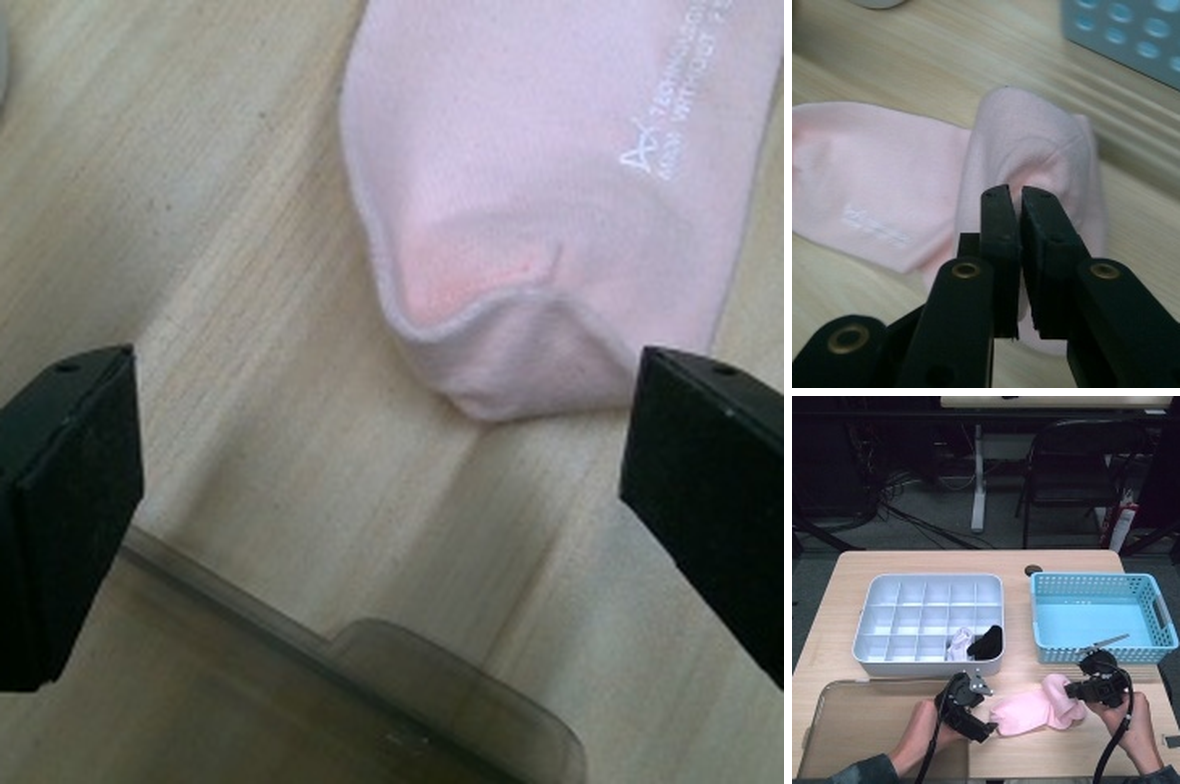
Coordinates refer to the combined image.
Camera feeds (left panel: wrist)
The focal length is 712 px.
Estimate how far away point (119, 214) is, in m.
0.13
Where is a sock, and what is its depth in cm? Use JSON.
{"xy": [556, 181], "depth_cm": 13.5}
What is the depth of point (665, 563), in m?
0.12
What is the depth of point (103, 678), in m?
0.11
